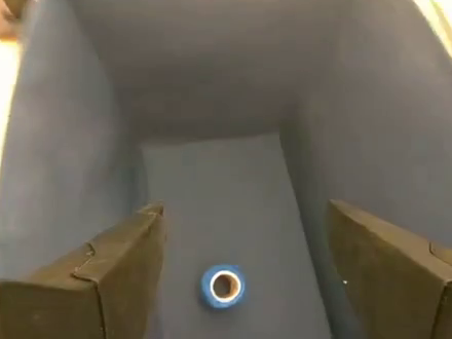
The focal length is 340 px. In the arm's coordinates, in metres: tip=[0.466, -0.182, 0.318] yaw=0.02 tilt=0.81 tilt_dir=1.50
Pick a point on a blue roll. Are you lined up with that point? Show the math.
Blue roll: pixel (224, 273)
Going straight down, the gripper lands at: (196, 287)
Error right in the image ≈ 0.026 m
Error up in the image ≈ 0.010 m
Image right, in the arm's axes = (cos(yaw), sin(yaw)) = (cos(0.02), sin(0.02)) = (1.000, 0.020)
Image up, in the arm's axes = (-sin(yaw), cos(yaw)) = (-0.020, 1.000)
Move = error right × image right + error up × image up = 0.026 × (1.000, 0.020) + 0.010 × (-0.020, 1.000) = (0.026, 0.011) m
Goal = tip + move = (0.466, -0.182) + (0.026, 0.011) = (0.492, -0.171) m
Length of the move = √(0.026² + 0.011²) = 0.028 m
Lined up (within 0.02 m)? 0.028 ≥ 0.02, so no
